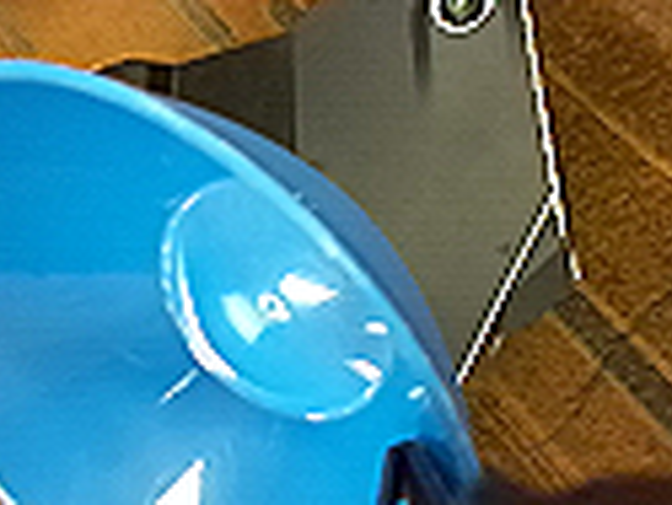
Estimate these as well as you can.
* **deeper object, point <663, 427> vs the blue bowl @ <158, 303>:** Point <663, 427>.
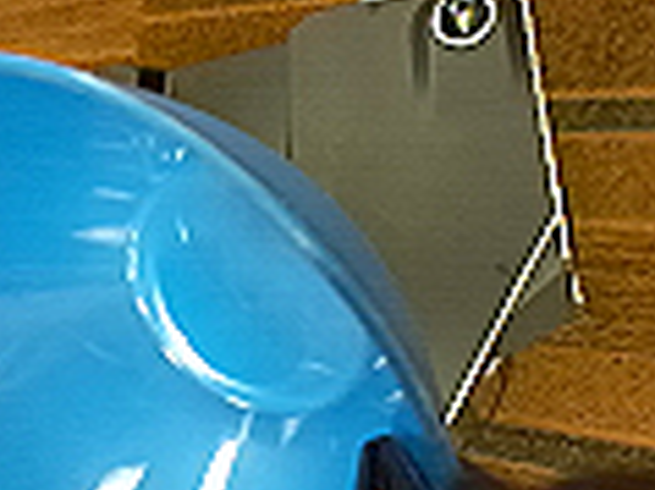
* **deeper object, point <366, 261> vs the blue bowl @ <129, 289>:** The blue bowl @ <129, 289>.
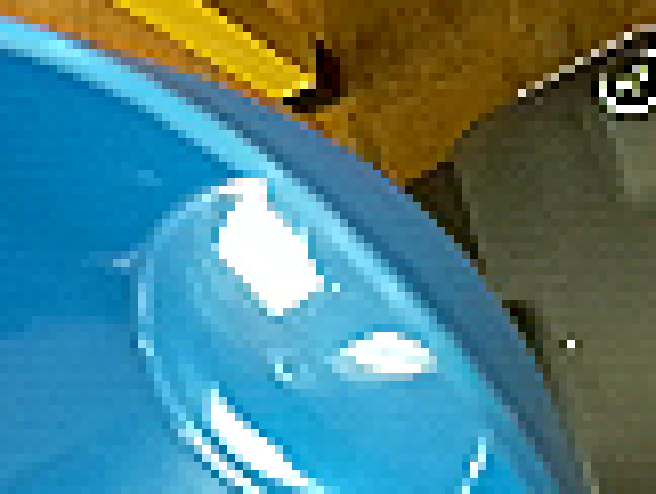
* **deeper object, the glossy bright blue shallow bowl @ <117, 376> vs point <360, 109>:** Point <360, 109>.
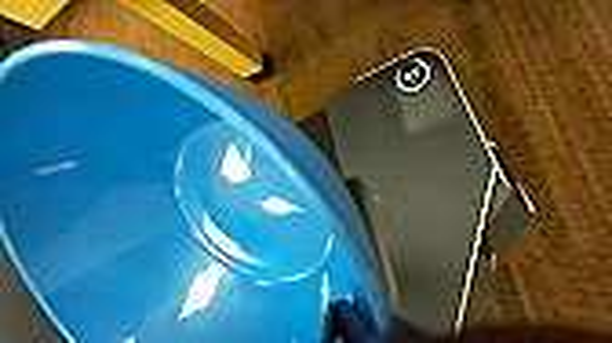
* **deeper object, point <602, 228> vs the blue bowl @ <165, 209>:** Point <602, 228>.
